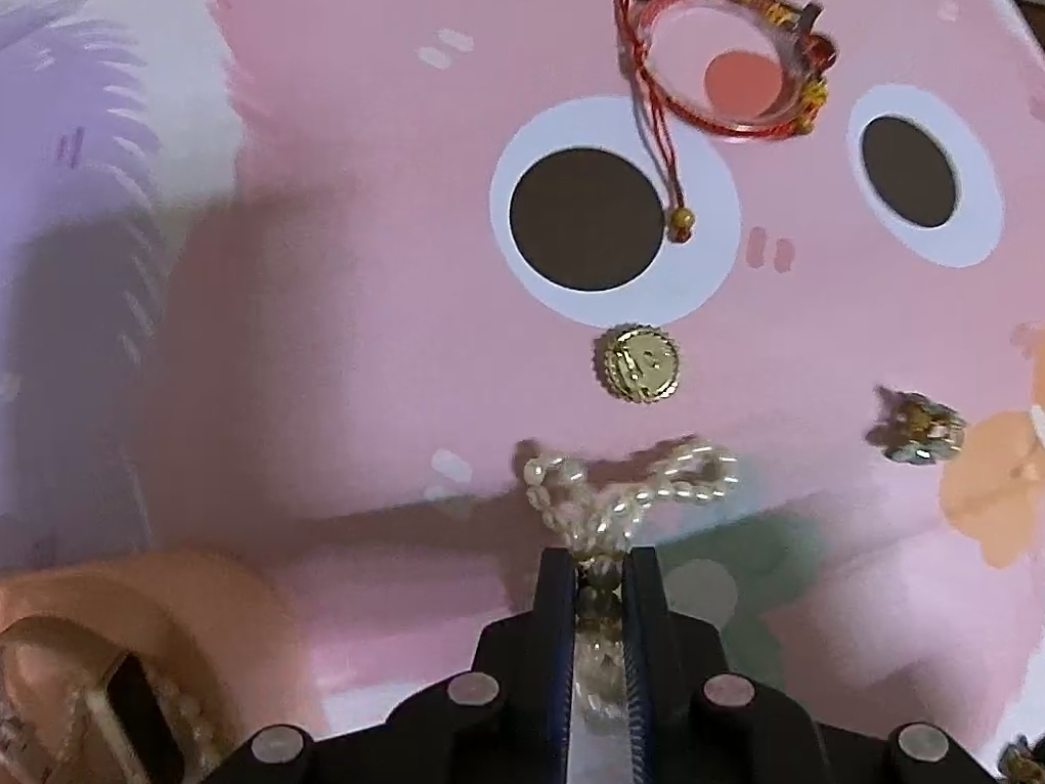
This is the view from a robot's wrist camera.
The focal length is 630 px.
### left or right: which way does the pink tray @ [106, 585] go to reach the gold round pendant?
right

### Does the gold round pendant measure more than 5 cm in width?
No.

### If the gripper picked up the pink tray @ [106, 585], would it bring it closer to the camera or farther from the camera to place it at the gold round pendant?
farther

